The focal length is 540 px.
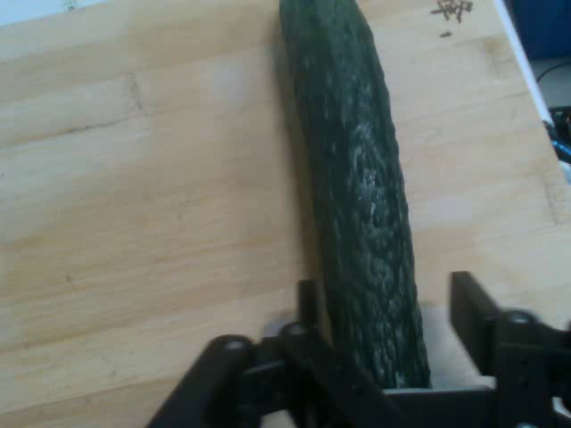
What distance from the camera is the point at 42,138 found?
0.263 m

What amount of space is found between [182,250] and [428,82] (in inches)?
5.54

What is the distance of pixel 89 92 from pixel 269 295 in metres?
0.137

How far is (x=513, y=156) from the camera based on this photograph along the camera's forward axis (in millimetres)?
246

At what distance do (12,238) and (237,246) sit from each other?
0.337 ft

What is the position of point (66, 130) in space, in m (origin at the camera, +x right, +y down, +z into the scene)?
(-0.107, -0.040, 0.264)

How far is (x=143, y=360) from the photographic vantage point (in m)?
0.226

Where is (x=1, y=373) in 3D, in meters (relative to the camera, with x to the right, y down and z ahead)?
(-0.119, 0.067, 0.228)

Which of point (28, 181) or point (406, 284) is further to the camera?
point (28, 181)

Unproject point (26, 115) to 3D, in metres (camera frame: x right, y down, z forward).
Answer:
(-0.128, -0.048, 0.268)

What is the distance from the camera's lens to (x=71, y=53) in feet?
0.911

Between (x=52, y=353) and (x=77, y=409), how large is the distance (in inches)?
1.03

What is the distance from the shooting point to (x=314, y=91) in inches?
8.78

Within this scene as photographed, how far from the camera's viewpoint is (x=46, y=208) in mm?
252

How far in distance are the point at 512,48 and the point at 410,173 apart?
0.084m

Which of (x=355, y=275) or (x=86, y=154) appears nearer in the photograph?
(x=355, y=275)

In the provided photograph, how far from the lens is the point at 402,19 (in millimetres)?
272

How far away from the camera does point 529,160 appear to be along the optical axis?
0.245m

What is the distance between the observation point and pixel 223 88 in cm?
26.8

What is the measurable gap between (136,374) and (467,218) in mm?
156

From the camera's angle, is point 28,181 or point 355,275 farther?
point 28,181
